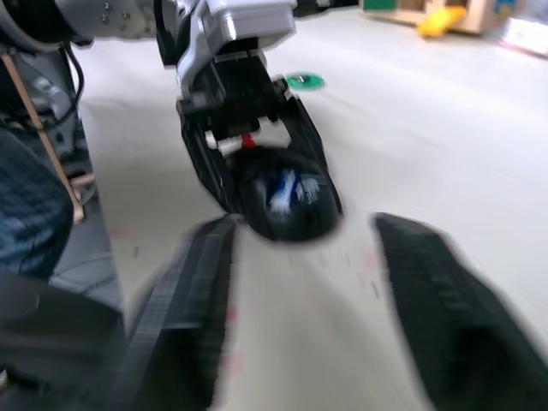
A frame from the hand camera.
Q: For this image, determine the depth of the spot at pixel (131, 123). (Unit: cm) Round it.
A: 33 centimeters
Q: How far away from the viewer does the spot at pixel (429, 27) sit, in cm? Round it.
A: 58 centimeters
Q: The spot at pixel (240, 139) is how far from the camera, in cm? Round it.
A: 24 centimeters
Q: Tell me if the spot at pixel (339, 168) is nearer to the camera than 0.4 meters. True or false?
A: true
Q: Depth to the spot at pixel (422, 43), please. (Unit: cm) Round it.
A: 58 centimeters
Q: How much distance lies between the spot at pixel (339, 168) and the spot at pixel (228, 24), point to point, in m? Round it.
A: 0.13 meters
